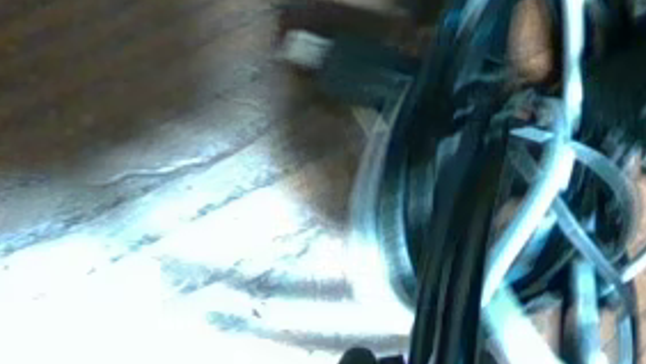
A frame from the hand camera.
Camera distance of the surface at (610, 163)?
Answer: Roughly 14.4 centimeters.
depth of the surface at (303, 156)
Answer: Roughly 13.5 centimeters.
I'd like the distance from the camera to the surface at (101, 175).
Answer: Roughly 12.0 centimeters.
